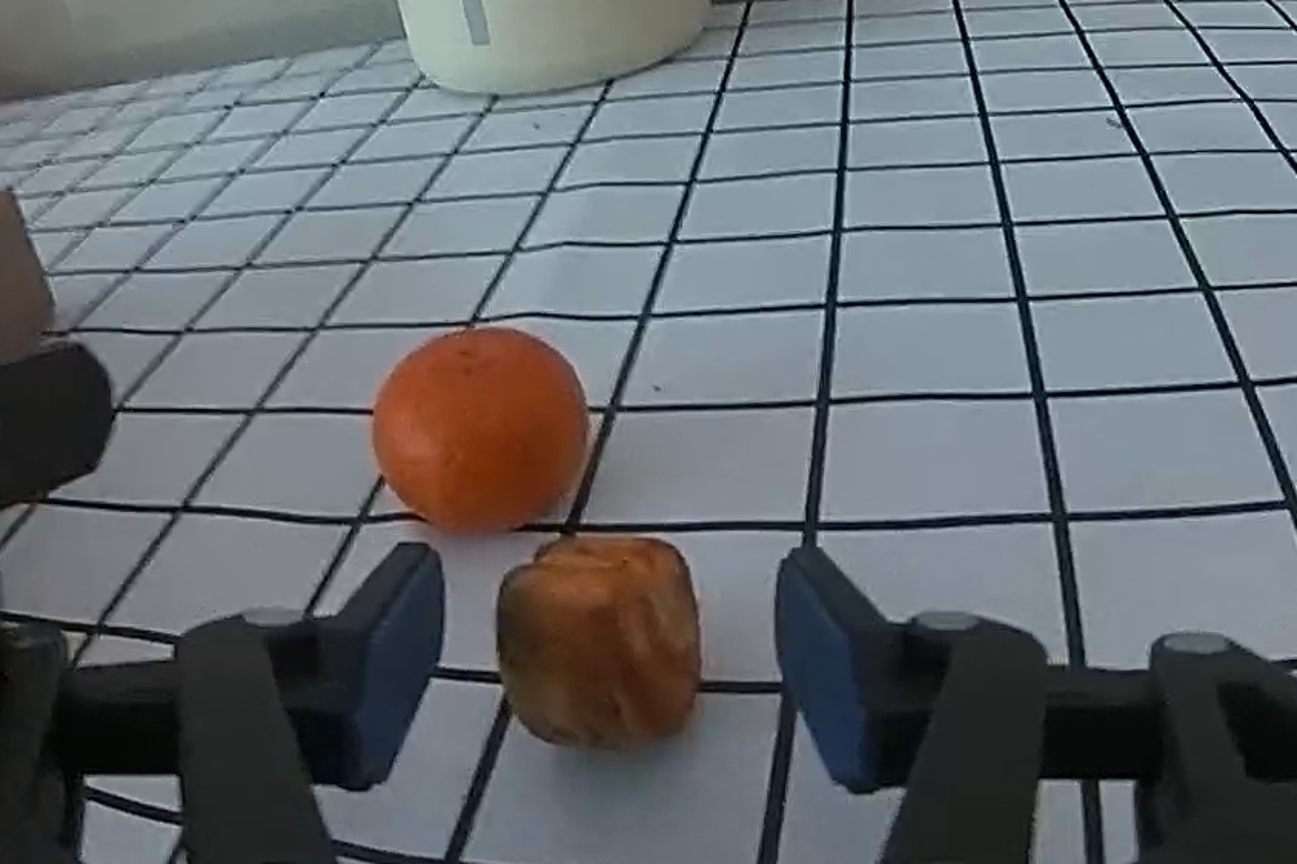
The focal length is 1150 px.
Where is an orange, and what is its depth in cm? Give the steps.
Pixel: (481, 425)
Endpoints: (372, 429), (587, 429)
Size in pixels = 587 - 372 = 215 px
Actual size ≈ 4.2 cm
Distance = focal length * actual size / size in pixels = 1150 * 4.2 / 215 = 22.5 cm
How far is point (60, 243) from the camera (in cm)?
41.3
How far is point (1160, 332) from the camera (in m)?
0.244
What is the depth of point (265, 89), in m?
0.539
